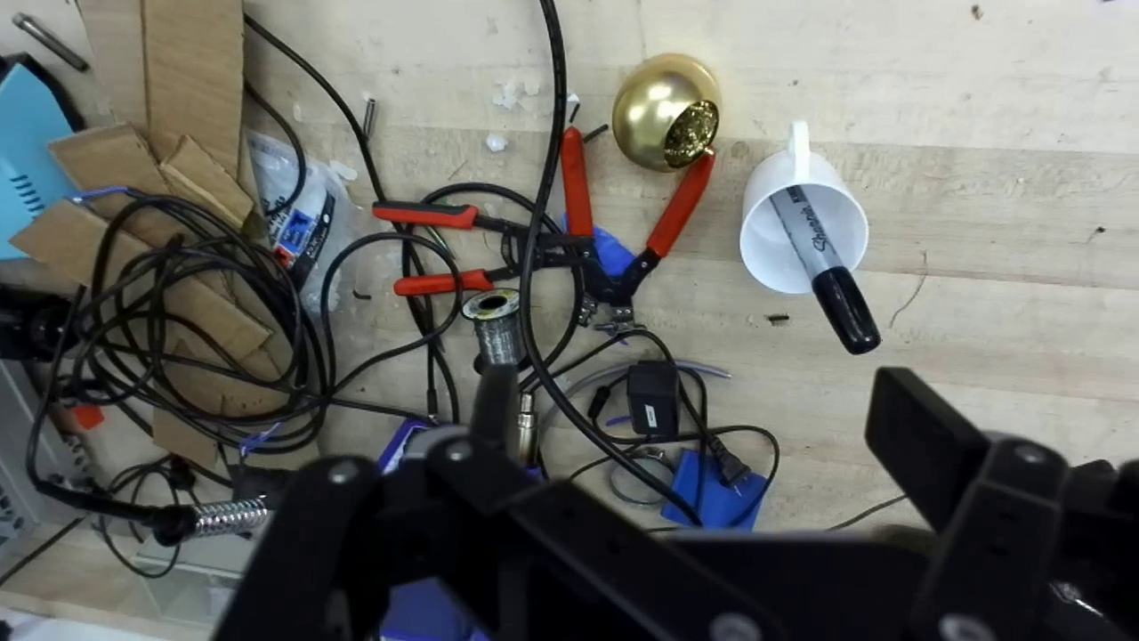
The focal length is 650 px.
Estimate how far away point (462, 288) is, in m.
0.52
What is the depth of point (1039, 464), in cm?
11.2
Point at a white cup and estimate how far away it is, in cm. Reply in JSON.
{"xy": [793, 167], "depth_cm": 38.7}
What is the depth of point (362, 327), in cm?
58.7
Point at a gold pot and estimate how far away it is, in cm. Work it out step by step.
Pixel: (666, 108)
Edges: (645, 167), (689, 57)
Size in pixels = √((689 − 645)² + (167 − 57)²) = 118 px
Actual size ≈ 7.5 cm
Distance = focal length × actual size / size in pixels = 650 × 7.5 / 118 = 41.3 cm
